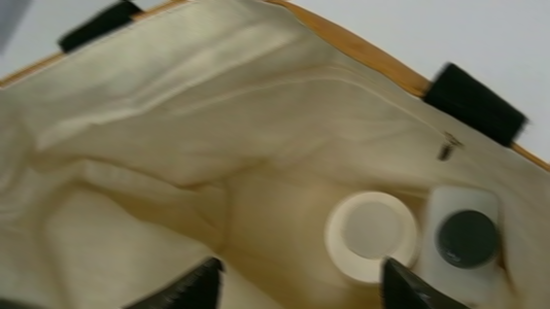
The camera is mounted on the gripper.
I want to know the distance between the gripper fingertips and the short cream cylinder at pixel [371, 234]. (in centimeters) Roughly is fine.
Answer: 14 cm
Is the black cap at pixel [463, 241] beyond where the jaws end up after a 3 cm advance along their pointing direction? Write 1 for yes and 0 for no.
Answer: 1
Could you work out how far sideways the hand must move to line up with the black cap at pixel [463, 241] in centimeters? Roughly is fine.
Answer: right: 10 cm
